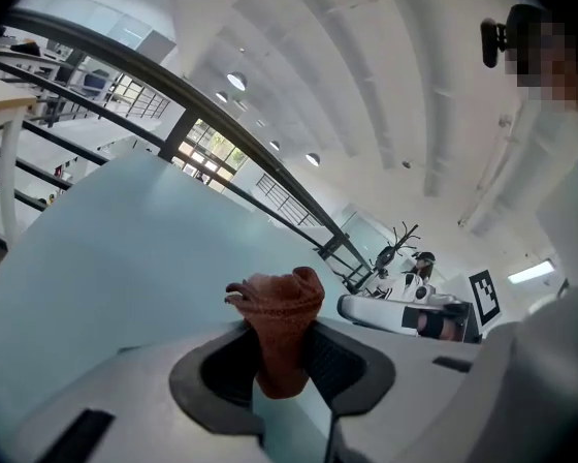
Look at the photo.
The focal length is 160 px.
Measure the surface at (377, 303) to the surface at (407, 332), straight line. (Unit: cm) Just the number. 4.1
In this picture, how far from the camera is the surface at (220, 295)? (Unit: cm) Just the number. 19.4
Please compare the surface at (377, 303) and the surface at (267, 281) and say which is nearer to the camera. surface at (267, 281)
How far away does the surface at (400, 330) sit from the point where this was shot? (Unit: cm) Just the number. 11.0
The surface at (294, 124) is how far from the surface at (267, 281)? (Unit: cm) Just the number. 680.4
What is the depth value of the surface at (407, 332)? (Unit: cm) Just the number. 10.7
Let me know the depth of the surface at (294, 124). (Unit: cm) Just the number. 545.1
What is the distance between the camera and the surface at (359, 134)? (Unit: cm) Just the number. 402.8
